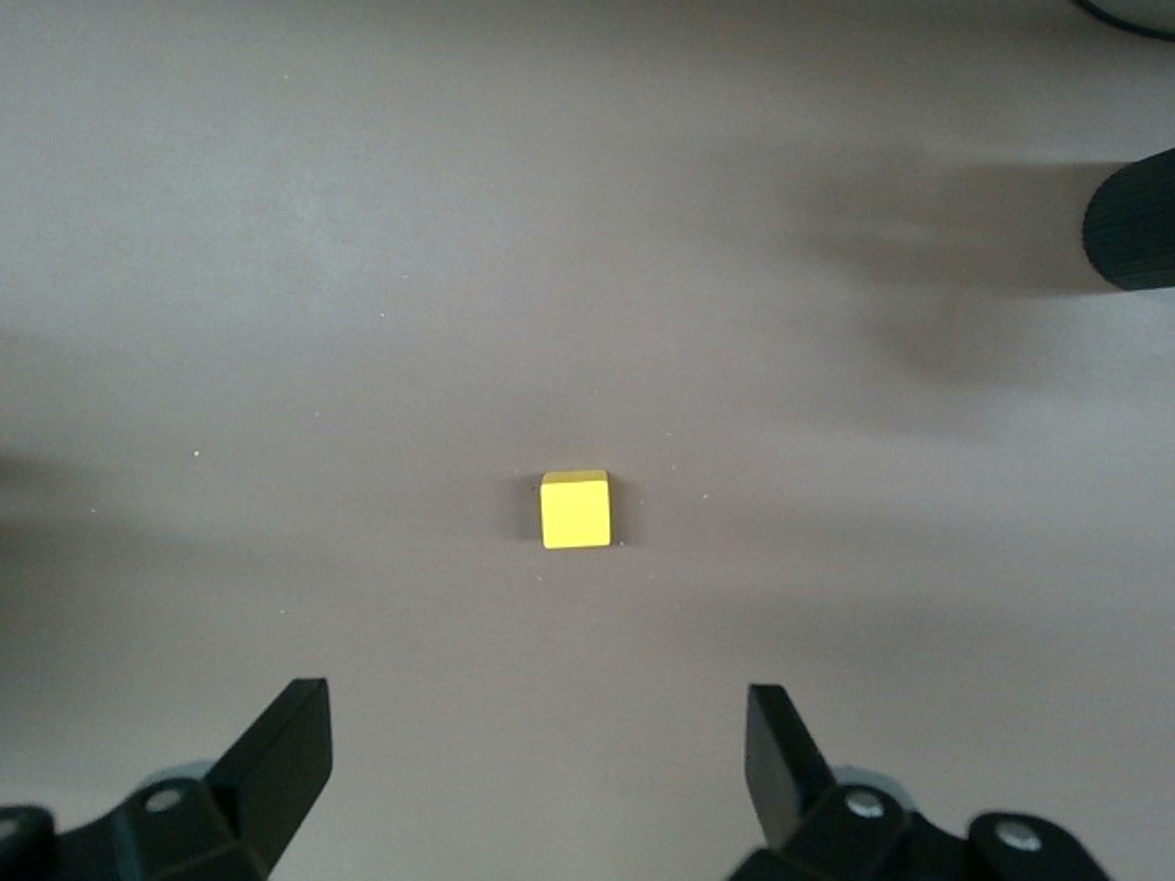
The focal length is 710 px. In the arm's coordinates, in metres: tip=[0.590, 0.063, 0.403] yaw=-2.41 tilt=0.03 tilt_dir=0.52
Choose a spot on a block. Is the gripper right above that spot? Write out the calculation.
Block: at (573, 509)
Where the gripper would land: (588, 462)
Offset right in the picture ~ -0.009 m
Offset up in the picture ~ -0.028 m
Picture right, in the arm's axes = (cos(yaw), sin(yaw)) = (cos(-2.41), sin(-2.41)) = (-0.744, -0.668)
Picture up, in the arm's axes = (-sin(yaw), cos(yaw)) = (0.668, -0.744)
Move = offset right * picture right + offset up * picture up = -0.009 * (-0.744, -0.668) + (-0.028) * (0.668, -0.744) = (-0.012, 0.027) m
Target = tip + move = (0.590, 0.063) + (-0.012, 0.027) = (0.578, 0.090) m
Distance to move = sqrt((-0.012)**2 + 0.027**2) = 0.030 m
Lined up (within 0.02 m)? 0.030 >= 0.02, so no
